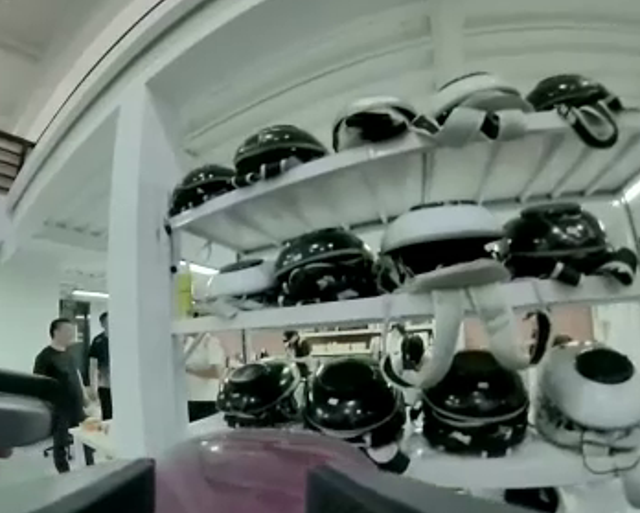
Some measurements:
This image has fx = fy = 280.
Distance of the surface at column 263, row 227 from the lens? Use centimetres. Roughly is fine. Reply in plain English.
Somewhere near 124 centimetres.
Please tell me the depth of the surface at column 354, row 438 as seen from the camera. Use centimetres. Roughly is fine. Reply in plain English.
Roughly 69 centimetres from the viewpoint.
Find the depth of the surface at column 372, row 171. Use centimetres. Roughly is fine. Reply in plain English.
It's roughly 91 centimetres from the lens.
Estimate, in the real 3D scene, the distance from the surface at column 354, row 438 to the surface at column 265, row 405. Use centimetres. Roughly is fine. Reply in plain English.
Around 38 centimetres.
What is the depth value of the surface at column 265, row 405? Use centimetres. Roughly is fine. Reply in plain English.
Roughly 91 centimetres.
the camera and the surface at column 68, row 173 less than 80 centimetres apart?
no
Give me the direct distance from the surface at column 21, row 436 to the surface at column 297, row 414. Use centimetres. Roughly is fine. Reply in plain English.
approx 109 centimetres
